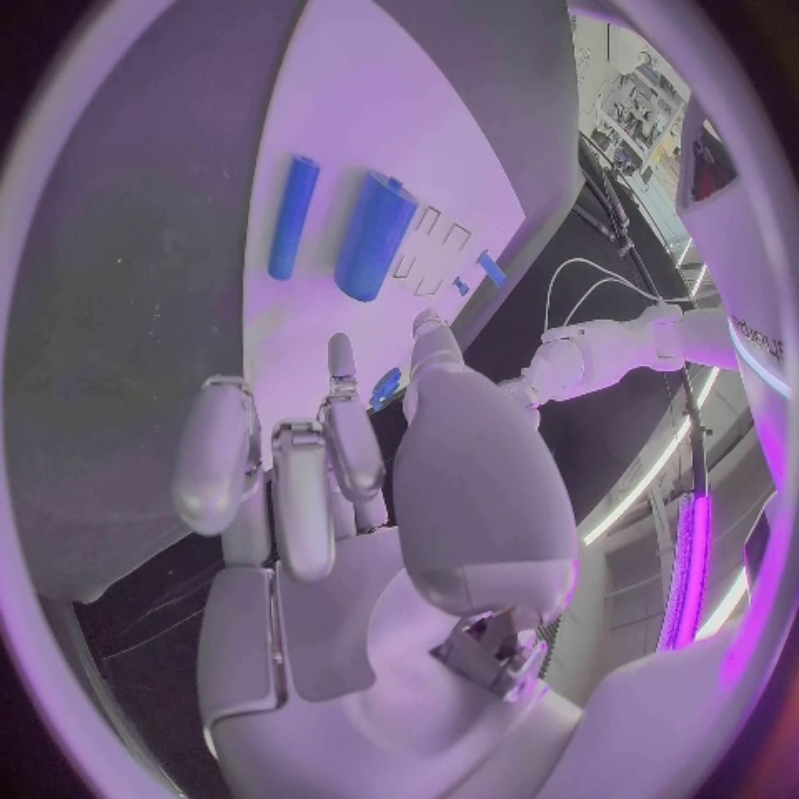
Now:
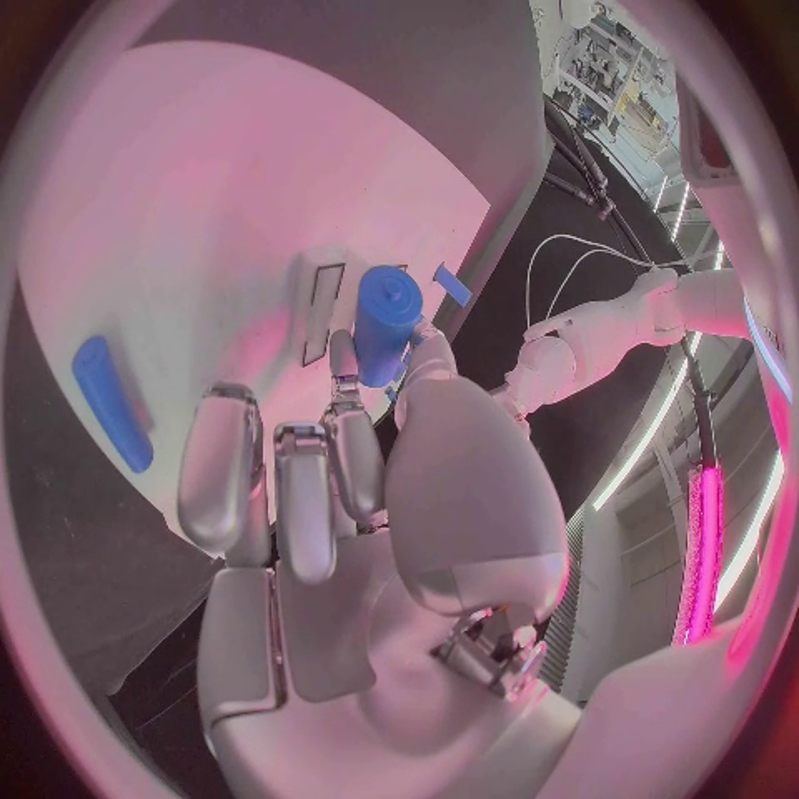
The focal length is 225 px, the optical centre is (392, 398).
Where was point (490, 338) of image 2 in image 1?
[508, 344]
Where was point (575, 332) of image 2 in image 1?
[586, 341]
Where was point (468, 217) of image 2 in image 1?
[508, 220]
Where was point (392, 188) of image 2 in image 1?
[469, 179]
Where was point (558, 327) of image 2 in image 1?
[572, 334]
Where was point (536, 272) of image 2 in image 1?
[557, 287]
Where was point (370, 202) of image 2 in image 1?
[456, 183]
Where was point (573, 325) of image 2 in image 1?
[585, 335]
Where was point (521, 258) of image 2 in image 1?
[544, 277]
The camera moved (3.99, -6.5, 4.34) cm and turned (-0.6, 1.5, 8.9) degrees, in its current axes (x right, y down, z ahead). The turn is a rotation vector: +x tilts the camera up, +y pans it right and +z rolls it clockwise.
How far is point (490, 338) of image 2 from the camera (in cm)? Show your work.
Same point in image 1: (508, 344)
Lens distortion: too large to triangulate
Depth: about 72.9 cm
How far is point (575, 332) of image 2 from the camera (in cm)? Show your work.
Same point in image 1: (586, 341)
Lens distortion: too large to triangulate
Depth: about 29.0 cm
